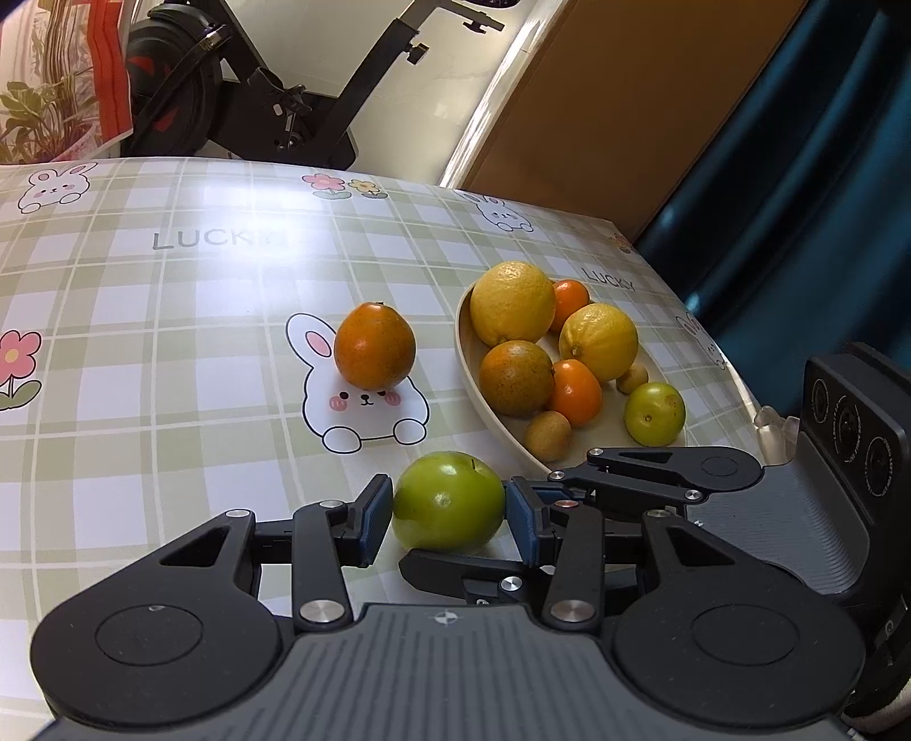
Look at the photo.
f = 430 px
In this picture, how far from the camera is the exercise bike seen at column 273, row 85? [cm] Leave out the unit.
59.2
Estimate the orange fruit seen at column 374, row 345's real width, not how big it looks in the image. [cm] Leave out the unit.
4.2
which one closer to camera, the green apple seen at column 449, row 501 or the orange fruit seen at column 374, row 345?
green apple
Could you tell me how far apart the green apple seen at column 449, row 501 and the orange fruit seen at column 374, row 345 really are? [cm] Leave out the unit.
8.8
